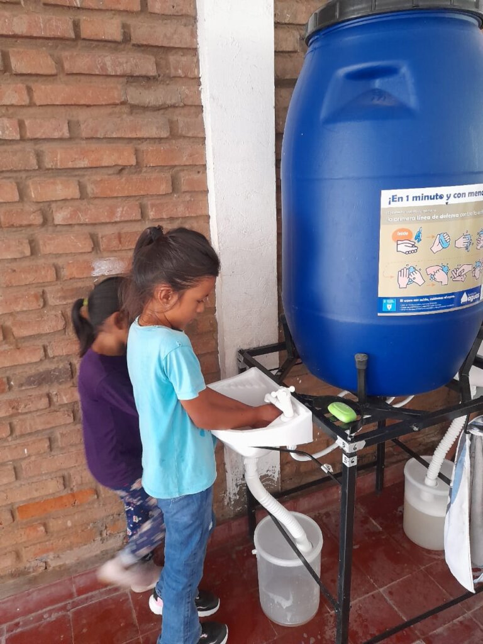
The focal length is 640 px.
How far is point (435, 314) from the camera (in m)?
1.58
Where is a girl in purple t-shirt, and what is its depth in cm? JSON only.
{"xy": [115, 431], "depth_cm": 186.2}
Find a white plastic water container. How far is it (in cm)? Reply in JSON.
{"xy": [287, 573], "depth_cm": 200.8}
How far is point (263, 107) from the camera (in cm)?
195.5
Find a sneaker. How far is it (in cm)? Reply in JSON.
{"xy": [200, 602], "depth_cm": 205.2}
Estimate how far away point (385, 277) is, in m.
1.55
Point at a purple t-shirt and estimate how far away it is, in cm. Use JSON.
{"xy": [109, 420], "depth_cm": 184.8}
